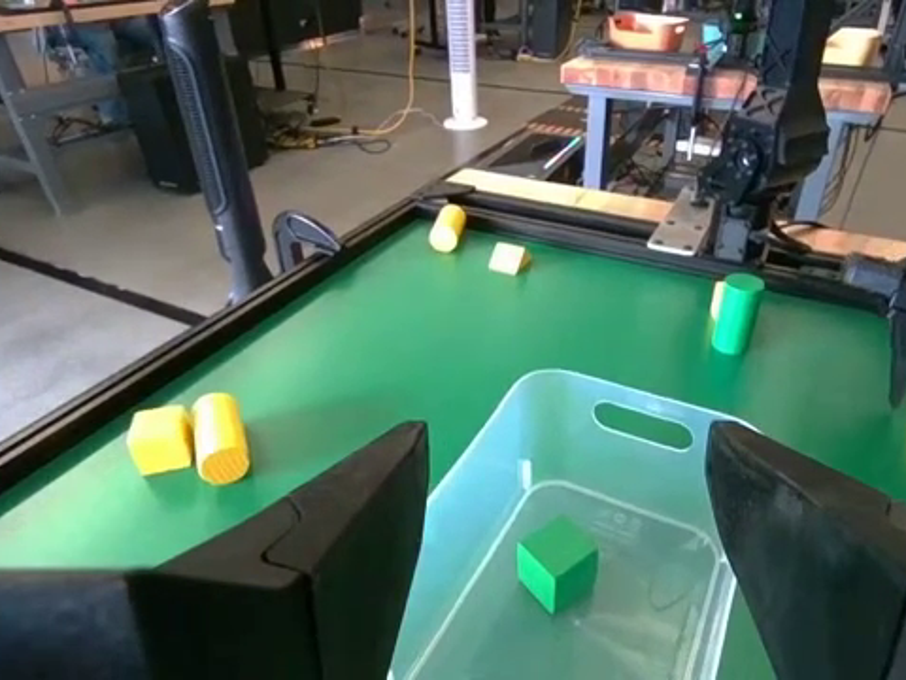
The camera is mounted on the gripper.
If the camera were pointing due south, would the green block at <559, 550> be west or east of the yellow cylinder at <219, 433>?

west

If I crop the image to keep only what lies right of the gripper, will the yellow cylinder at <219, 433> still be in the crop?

no

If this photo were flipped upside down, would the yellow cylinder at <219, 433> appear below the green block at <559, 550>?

yes

